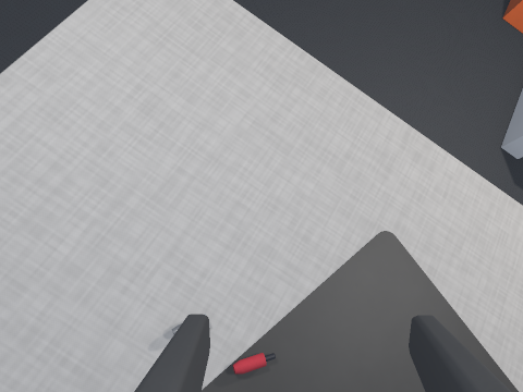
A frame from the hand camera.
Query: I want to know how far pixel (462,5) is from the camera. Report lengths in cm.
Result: 159.0 cm
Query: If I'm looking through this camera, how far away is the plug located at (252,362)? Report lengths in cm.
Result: 36.6 cm
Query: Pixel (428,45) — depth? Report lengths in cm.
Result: 147.4 cm
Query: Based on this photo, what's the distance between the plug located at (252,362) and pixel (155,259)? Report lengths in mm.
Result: 133 mm
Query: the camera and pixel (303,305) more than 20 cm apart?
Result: Yes
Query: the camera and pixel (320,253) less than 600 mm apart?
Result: Yes
